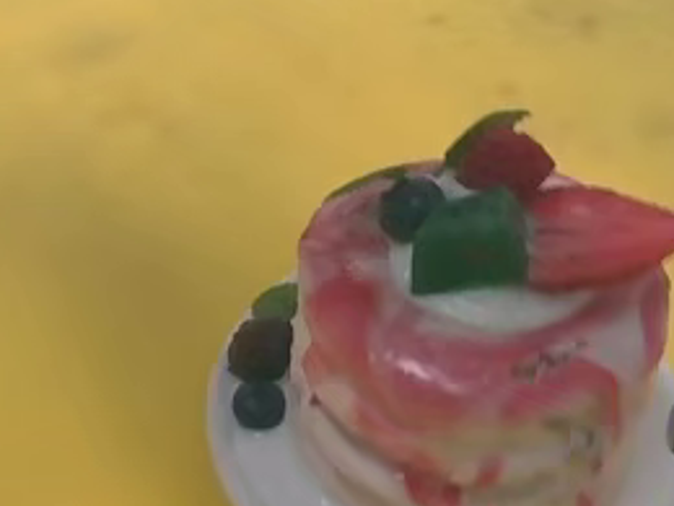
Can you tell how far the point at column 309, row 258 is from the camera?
Estimated at 23.2 centimetres.
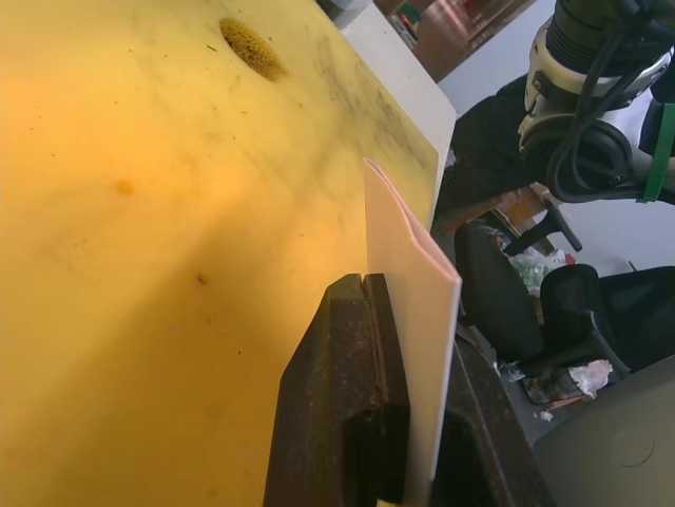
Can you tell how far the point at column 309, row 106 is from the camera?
Estimated at 24.0 centimetres.
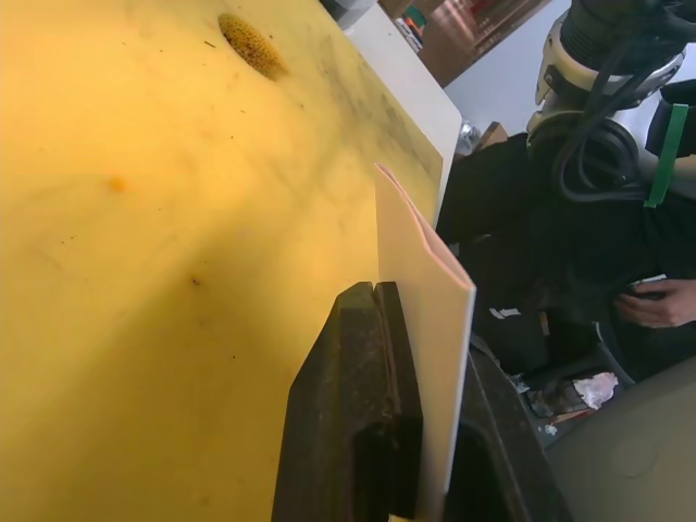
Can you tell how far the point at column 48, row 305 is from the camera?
Estimated at 9.7 centimetres.
